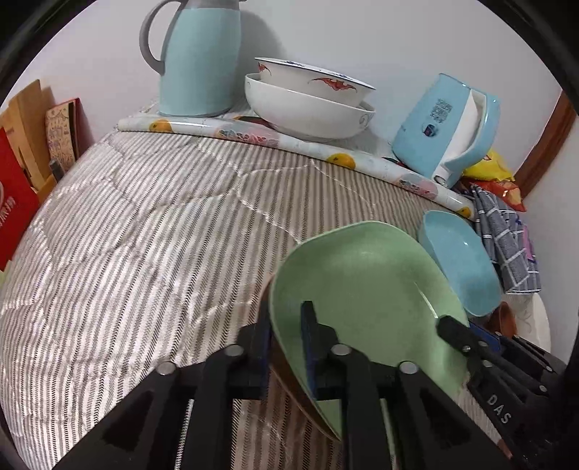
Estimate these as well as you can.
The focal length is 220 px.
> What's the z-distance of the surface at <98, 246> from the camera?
14.3 centimetres
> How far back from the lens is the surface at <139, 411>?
4.6 centimetres
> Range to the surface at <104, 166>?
19.0 centimetres
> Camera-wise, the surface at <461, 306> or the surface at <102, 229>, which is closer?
the surface at <461, 306>
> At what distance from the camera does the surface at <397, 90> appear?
31.4 centimetres
